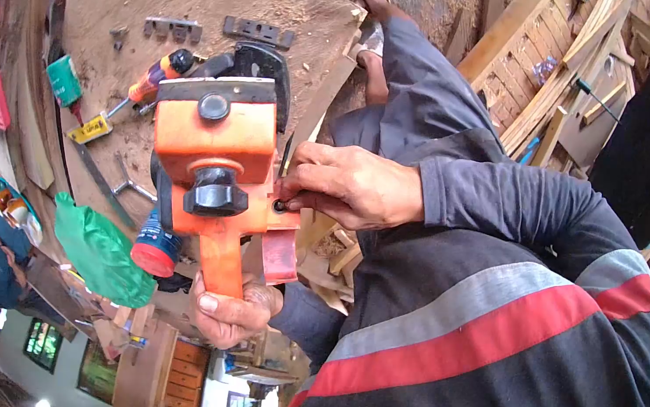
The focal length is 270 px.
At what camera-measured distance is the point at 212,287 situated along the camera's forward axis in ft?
0.707

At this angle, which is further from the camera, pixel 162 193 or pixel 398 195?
pixel 398 195

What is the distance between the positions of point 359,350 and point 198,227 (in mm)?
201

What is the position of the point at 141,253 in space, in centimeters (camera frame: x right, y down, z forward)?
(-33.3, 9.5, 40.3)

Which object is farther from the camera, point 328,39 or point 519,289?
point 328,39

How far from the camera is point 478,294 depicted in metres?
0.185

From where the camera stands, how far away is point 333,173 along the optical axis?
225 millimetres

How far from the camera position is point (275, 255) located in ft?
0.852

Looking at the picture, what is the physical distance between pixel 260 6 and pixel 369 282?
1.194 feet

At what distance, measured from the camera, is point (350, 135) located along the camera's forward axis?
0.676 meters

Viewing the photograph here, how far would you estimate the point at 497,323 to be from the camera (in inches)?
6.26

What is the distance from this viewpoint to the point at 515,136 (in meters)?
0.736

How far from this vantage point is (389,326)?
0.831 feet

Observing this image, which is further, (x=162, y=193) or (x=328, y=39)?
(x=328, y=39)

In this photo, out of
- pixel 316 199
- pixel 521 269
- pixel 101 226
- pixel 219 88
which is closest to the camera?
pixel 219 88

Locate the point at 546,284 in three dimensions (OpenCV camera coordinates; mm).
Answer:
(173, 65, 149)

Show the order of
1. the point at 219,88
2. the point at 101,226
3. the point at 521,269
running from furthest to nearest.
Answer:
the point at 101,226
the point at 521,269
the point at 219,88

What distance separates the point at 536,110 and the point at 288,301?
945mm

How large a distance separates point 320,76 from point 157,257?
400mm

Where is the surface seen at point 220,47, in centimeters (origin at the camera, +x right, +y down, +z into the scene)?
(-12.1, -18.2, 25.9)

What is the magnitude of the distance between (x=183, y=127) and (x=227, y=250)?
0.107 metres

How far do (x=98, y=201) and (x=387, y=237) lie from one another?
2.007ft

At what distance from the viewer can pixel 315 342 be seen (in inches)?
14.26
